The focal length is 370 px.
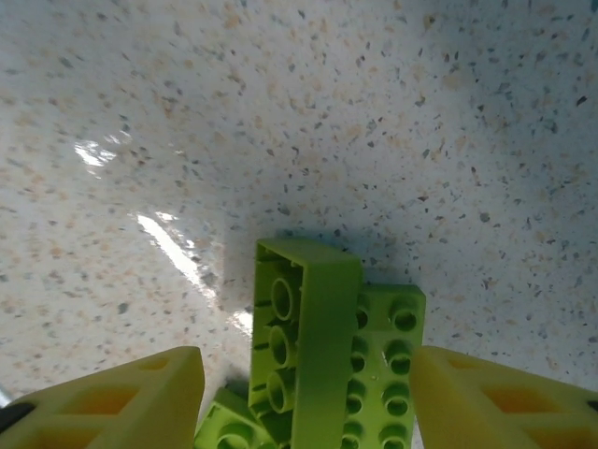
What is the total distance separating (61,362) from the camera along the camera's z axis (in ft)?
0.47

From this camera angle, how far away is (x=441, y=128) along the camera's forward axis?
0.12 metres

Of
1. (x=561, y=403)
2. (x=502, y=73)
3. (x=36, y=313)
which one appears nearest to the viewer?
(x=561, y=403)

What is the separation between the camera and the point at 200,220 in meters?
0.13

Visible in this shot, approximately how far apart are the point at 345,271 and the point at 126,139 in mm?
89

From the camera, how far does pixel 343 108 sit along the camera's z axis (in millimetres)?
124

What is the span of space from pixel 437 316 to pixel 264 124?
93mm

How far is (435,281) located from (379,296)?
2.4 centimetres

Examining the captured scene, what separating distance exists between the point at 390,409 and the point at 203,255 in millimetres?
87

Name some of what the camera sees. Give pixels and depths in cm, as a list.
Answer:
- flat brick (383, 374): 12.8 cm
- upended green brick (309, 317): 10.2 cm

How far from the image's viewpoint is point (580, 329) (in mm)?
133

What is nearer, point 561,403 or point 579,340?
point 561,403

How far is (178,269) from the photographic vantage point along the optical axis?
0.445ft

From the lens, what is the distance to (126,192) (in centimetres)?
13.1

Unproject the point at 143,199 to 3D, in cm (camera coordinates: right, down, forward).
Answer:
(-5.7, -1.0, 13.2)

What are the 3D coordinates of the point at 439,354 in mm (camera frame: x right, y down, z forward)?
(32, 29, 82)

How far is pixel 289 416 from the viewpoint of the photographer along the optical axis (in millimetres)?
124
